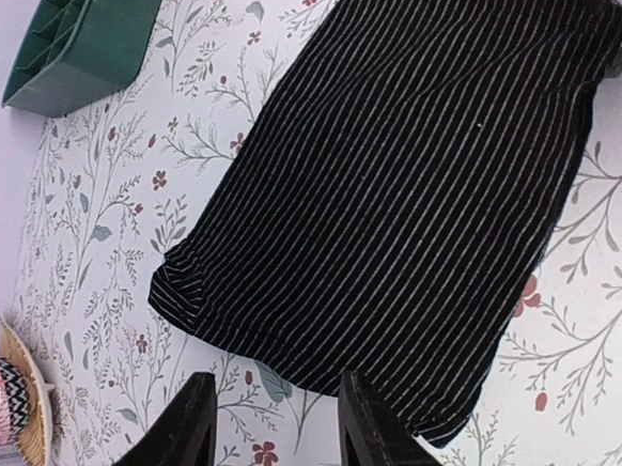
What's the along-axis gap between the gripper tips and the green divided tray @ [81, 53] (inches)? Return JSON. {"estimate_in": 9.2}
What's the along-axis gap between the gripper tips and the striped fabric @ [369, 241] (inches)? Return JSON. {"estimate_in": 3.2}
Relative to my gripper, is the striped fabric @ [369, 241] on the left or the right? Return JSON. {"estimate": "right"}
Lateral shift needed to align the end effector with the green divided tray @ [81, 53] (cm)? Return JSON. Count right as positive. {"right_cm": -17.0}
